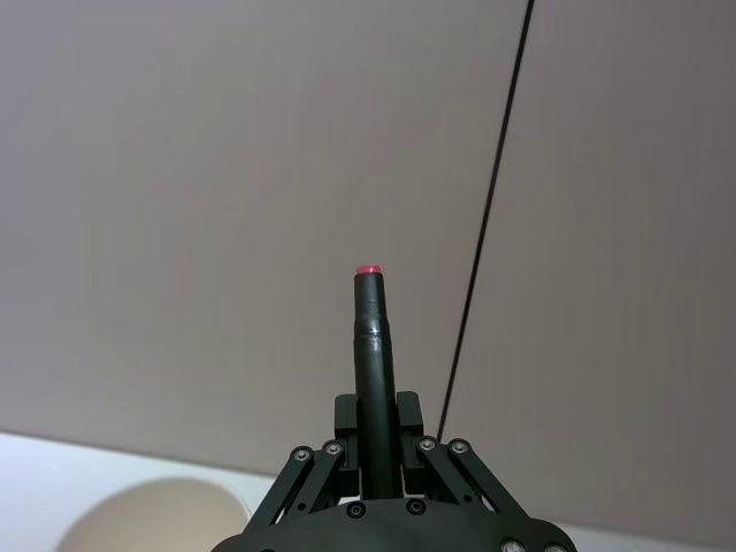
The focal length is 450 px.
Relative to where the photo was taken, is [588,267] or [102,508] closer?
[102,508]

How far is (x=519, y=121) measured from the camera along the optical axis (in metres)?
0.305

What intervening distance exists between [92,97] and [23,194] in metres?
0.101

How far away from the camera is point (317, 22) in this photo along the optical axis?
299 mm

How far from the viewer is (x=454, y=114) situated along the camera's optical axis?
1.012 ft

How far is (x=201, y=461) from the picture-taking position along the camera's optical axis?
0.417 meters

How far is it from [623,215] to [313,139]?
226 millimetres

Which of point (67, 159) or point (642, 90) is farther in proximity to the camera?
point (67, 159)

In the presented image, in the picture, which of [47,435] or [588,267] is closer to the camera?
[588,267]

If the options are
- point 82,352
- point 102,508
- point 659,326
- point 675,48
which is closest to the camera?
point 102,508

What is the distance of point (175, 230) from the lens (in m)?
0.353

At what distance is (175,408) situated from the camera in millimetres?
403

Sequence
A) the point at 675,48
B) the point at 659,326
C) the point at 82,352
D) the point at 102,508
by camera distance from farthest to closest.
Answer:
1. the point at 82,352
2. the point at 659,326
3. the point at 675,48
4. the point at 102,508

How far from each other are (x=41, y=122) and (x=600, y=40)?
0.398m

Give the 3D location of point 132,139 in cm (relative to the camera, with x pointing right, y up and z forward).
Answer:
(-17.3, 10.2, 33.5)

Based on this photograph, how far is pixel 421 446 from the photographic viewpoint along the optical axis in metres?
0.132

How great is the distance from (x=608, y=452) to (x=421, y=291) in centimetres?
21.2

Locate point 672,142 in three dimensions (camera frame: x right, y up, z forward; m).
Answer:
(0.205, 0.090, 0.299)

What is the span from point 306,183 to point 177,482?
0.210 m

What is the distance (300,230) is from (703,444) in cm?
36.6

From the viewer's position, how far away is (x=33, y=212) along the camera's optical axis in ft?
1.179

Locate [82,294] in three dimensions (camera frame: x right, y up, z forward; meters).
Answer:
(-0.238, -0.016, 0.377)

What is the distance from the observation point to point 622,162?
1.005ft
